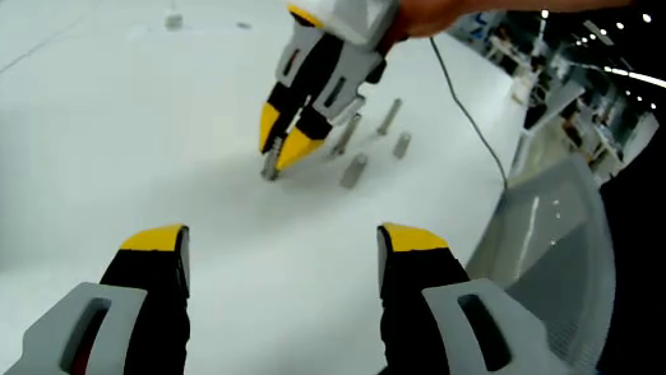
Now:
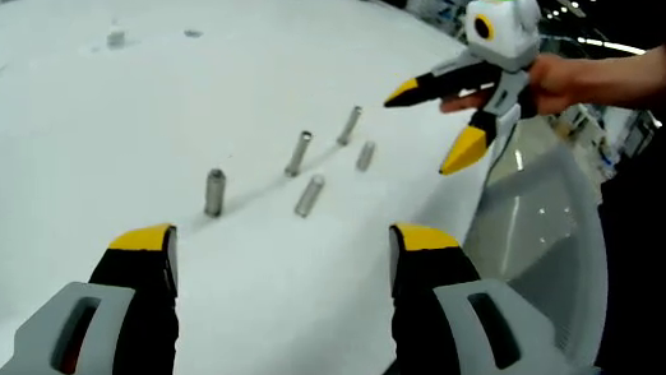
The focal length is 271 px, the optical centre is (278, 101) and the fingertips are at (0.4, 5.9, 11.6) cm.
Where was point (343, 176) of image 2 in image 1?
[382, 161]
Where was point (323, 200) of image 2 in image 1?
[364, 179]
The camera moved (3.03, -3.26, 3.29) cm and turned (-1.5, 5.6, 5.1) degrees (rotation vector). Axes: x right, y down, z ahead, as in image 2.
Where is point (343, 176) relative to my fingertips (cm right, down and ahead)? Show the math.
In image 1: (382, 161)
Lens distortion: small
With the camera's turn undone = (382, 161) rotated by (1.5, -5.6, -5.1) degrees = (357, 144)
Disparity in y = 144 − 176 = -32 px
Pixels from centre = 144 − 101 = 43 px
Depth = (focal length × move down − pixels from centre × move ahead) / disparity = (271 × (-3.26) − 43 × 3.29) / (-32) = (-883.46 − 141.47) / (-32) = -1024.93 / (-32) = 32.0 cm
Right of the camera ≈ 8.1 cm
Down from the camera ≈ 9.3 cm
Offset = (right, down, depth) − fingertips = (8.1, 9.3, 32.0) − (0.4, 5.9, 11.6) = (7.7, 3.4, 20.4) cm
Between the fingers? no
